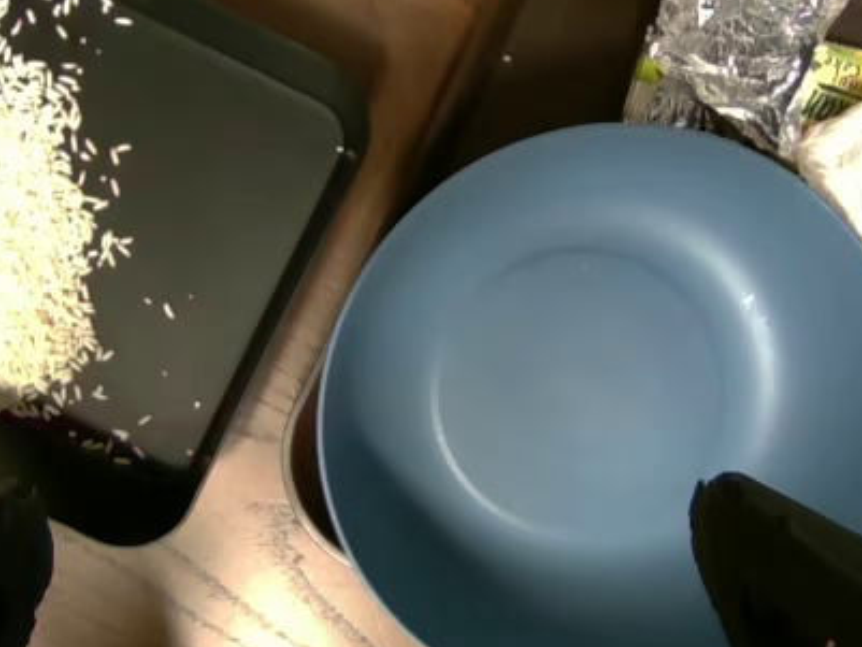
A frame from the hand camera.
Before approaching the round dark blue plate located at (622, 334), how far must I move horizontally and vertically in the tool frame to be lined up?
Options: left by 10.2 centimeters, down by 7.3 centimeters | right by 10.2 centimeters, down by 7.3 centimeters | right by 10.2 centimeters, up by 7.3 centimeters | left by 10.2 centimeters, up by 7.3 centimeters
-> right by 10.2 centimeters, down by 7.3 centimeters
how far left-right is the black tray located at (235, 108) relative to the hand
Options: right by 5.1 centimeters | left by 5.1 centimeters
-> left by 5.1 centimeters
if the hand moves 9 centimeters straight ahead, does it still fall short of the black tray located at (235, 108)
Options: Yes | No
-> Yes
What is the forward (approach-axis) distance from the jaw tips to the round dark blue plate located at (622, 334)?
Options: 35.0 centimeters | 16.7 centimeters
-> 16.7 centimeters
